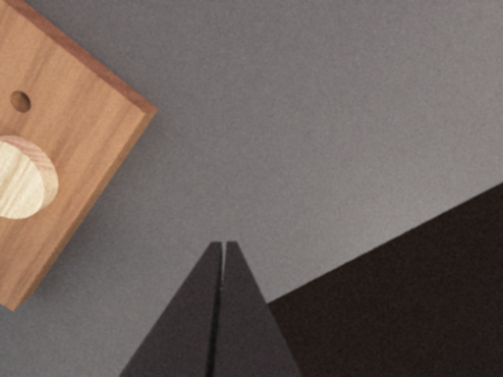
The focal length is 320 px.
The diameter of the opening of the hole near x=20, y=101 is 0.011 m.
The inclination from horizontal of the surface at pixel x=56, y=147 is 0 deg.
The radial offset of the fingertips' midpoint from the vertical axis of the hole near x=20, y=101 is 0.127 m.
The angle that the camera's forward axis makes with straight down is 22 deg.
